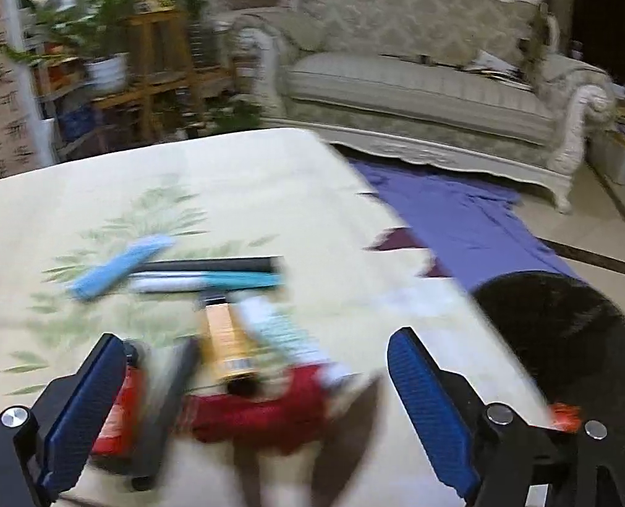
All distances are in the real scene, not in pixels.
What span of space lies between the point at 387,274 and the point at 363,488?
0.483 feet

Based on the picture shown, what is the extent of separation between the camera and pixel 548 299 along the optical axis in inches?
14.63

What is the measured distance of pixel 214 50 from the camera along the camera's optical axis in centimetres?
136.0

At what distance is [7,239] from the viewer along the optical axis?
0.269 meters

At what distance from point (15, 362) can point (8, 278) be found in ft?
0.312

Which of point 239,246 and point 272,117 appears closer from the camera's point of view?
point 239,246

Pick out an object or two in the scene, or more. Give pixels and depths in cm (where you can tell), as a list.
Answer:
- pale carton [291,336]: 20.3 cm
- red packet [122,410]
- light blue stick [121,267]: 24.3 cm
- dark strip [164,416]: 16.6 cm
- orange tube [229,339]: 18.8 cm
- crumpled red wrapper [257,410]: 15.2 cm

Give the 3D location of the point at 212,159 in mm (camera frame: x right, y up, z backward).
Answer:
(-108, 103, -397)

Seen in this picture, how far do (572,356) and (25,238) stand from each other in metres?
0.600

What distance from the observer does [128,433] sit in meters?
0.149

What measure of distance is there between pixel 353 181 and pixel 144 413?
0.279 metres

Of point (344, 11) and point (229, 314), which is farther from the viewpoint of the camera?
point (344, 11)

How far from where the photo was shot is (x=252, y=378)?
6.85 inches

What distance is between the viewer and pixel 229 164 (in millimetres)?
388

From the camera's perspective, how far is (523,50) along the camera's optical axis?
1676 millimetres

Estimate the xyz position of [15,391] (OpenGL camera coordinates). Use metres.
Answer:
(-0.170, -0.085, -0.160)

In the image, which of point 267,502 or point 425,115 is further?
point 425,115

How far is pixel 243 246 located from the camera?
0.921 ft
